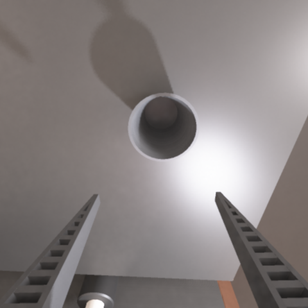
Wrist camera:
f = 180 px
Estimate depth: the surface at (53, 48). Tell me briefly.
23.2 centimeters or so.

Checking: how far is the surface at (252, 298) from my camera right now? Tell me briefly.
Approximately 210.3 centimeters.

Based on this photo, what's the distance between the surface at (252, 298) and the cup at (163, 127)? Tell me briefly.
Somewhere around 275.9 centimeters.

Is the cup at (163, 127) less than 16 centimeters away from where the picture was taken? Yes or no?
no

